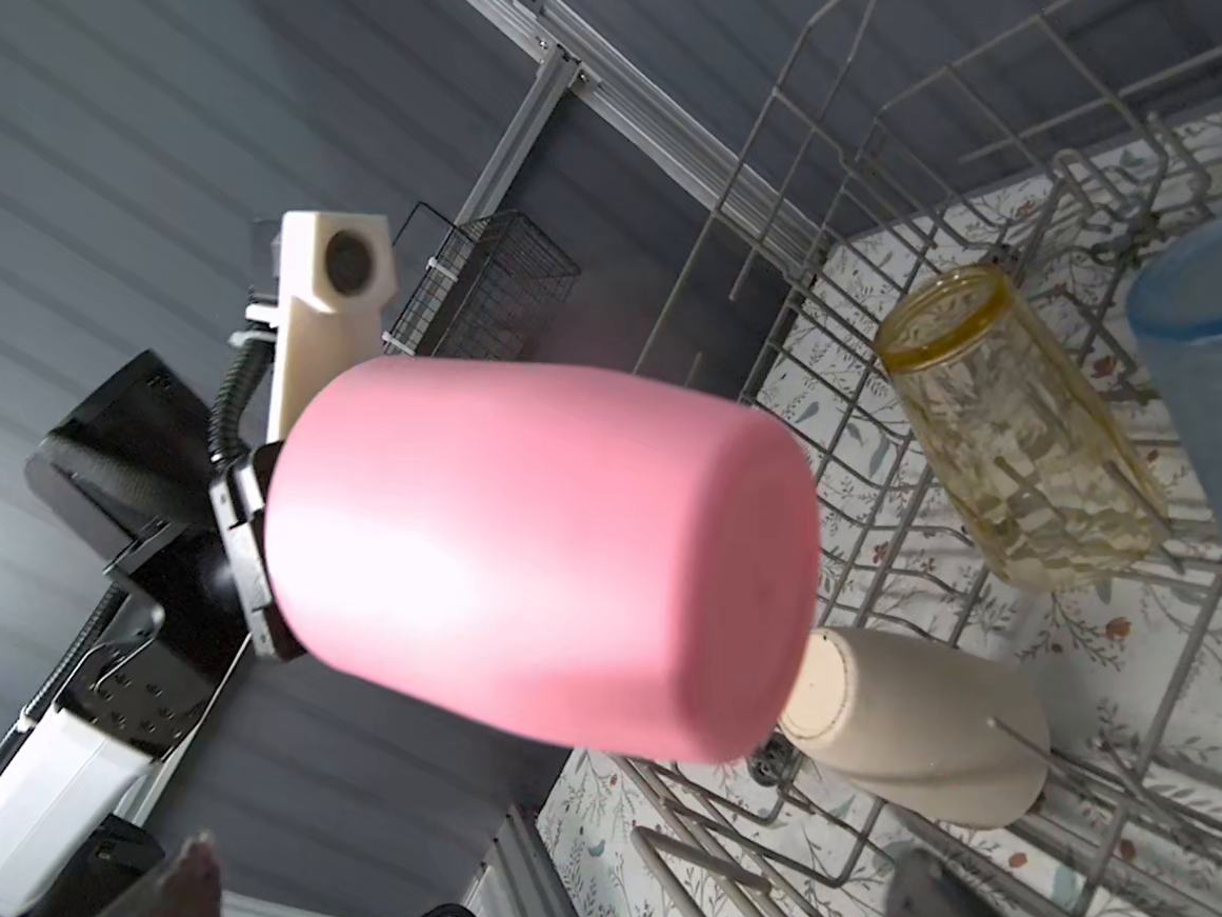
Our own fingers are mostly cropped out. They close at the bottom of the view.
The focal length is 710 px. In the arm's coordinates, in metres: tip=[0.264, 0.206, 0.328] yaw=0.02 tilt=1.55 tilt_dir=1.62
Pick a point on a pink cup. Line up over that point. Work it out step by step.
Pink cup: pixel (529, 567)
Going straight down, the gripper lands: below the image
Offset right in the image ≈ 0.014 m
Offset up in the image ≈ 0.040 m
Image right, in the arm's axes = (cos(yaw), sin(yaw)) = (cos(0.02), sin(0.02)) = (1.000, 0.020)
Image up, in the arm's axes = (-sin(yaw), cos(yaw)) = (-0.020, 1.000)
Move = offset right × image right + offset up × image up = 0.014 × (1.000, 0.020) + 0.040 × (-0.020, 1.000) = (0.013, 0.040) m
New position = tip + move = (0.264, 0.206) + (0.013, 0.040) = (0.277, 0.246) m
Distance to move = √(0.013² + 0.040²) = 0.042 m
Lined up before moving (within 0.02 m)? 0.042 ≥ 0.02, so no
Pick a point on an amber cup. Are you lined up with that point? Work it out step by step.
Amber cup: pixel (1014, 436)
Going straight down, the gripper lands: below the image
Offset right in the image ≈ 0.085 m
Offset up in the image ≈ 0.227 m
Image right, in the arm's axes = (cos(yaw), sin(yaw)) = (cos(0.02), sin(0.02)) = (1.000, 0.020)
Image up, in the arm's axes = (-sin(yaw), cos(yaw)) = (-0.020, 1.000)
Move = offset right × image right + offset up × image up = 0.085 × (1.000, 0.020) + 0.227 × (-0.020, 1.000) = (0.080, 0.229) m
New position = tip + move = (0.264, 0.206) + (0.080, 0.229) = (0.344, 0.435) m
Distance to move = √(0.080² + 0.229²) = 0.243 m
Lined up (within 0.02 m)? 0.243 ≥ 0.02, so no
